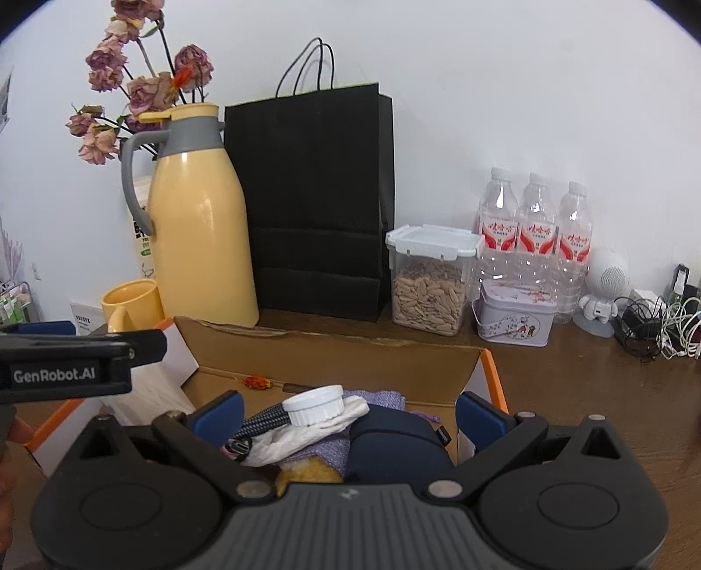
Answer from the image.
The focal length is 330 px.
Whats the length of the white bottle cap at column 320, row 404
3.6 cm
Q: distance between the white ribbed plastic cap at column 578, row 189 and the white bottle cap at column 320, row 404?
47.2 cm
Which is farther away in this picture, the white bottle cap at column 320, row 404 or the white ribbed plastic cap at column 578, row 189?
the white ribbed plastic cap
